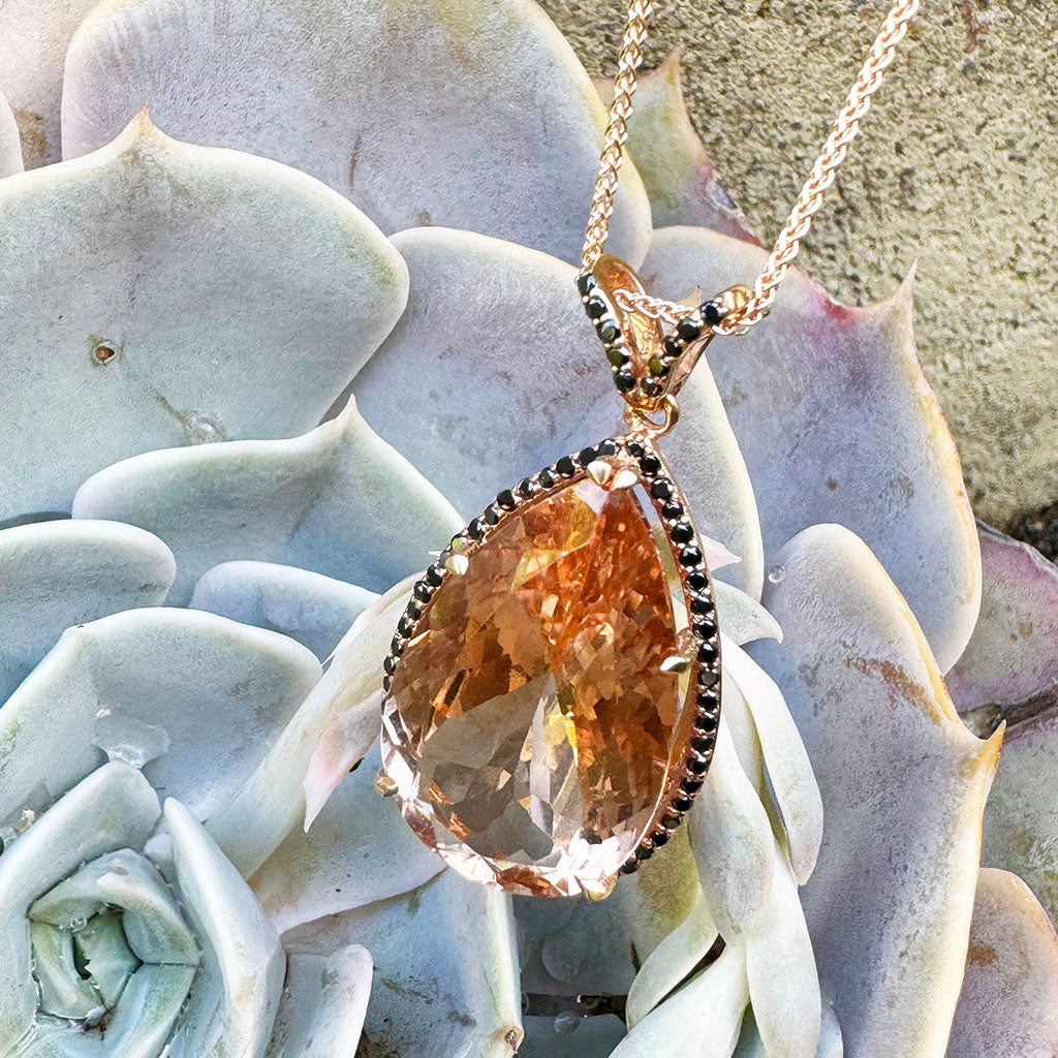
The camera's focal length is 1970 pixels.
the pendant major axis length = 3 cm
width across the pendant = 2 cm
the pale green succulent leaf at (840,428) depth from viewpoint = 12 cm
